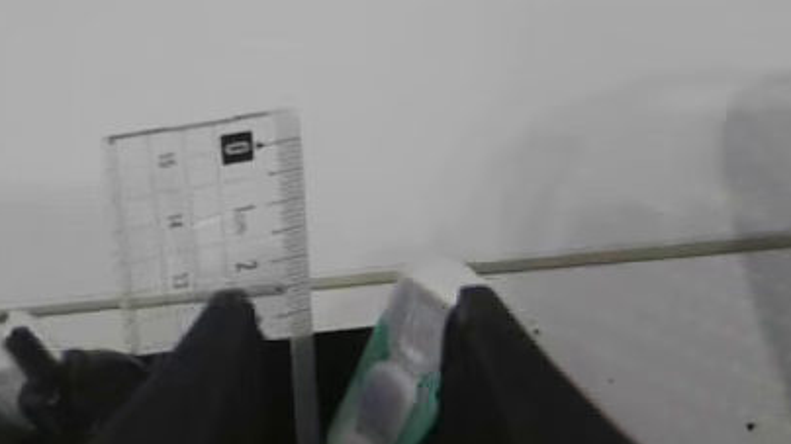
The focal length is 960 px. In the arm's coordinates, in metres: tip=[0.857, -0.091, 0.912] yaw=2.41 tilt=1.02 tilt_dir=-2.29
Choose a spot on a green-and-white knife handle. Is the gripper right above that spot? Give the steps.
Green-and-white knife handle: pixel (380, 405)
Spot straight below the gripper: (347, 417)
Gap right in the image ≈ 0.006 m
Gap up in the image ≈ 0.001 m
Image right, in the arm's axes = (cos(yaw), sin(yaw)) = (cos(2.41), sin(2.41)) = (-0.744, 0.668)
Image up, in the arm's axes = (-sin(yaw), cos(yaw)) = (-0.668, -0.744)
Move = gap right · image right + gap up · image up = 0.006 · (-0.744, 0.668) + 0.001 · (-0.668, -0.744) = (-0.005, 0.003) m
Goal = tip + move = (0.857, -0.091) + (-0.005, 0.003) = (0.852, -0.088) m
Length of the move = √((-0.005)² + 0.003²) = 0.006 m
Lined up (within 0.02 m)? 0.006 < 0.02, so yes
